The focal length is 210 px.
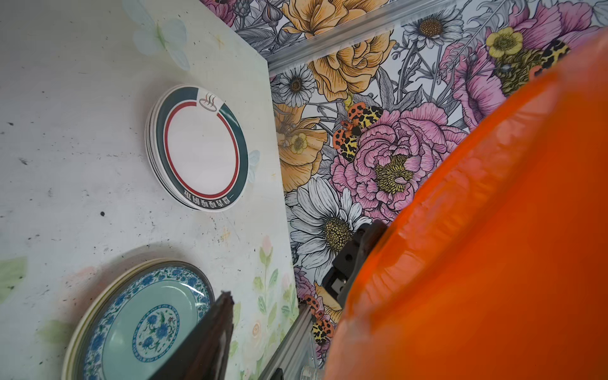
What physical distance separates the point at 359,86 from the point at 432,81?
0.174m

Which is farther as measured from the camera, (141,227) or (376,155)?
(376,155)

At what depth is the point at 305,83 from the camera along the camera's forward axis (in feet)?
2.135

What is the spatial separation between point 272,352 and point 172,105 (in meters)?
0.513

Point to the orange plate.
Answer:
(493, 246)

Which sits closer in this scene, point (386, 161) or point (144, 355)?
point (144, 355)

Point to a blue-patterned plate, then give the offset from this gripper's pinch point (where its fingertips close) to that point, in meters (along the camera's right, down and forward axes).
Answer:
(145,325), offset (-0.173, 0.103, 0.152)

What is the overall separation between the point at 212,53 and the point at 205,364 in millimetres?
481

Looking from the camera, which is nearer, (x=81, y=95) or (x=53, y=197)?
(x=53, y=197)

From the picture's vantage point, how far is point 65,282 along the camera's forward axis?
0.202 m

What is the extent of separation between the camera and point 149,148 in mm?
259

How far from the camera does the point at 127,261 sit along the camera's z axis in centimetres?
25.0

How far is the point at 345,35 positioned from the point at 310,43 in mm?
98

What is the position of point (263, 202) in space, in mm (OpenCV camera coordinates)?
(-80, 43, 523)

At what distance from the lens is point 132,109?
0.274 meters

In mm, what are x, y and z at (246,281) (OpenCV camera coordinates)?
(-100, 186, 432)

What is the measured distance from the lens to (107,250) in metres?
0.234

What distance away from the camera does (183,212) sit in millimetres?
323

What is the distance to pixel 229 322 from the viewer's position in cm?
8.1
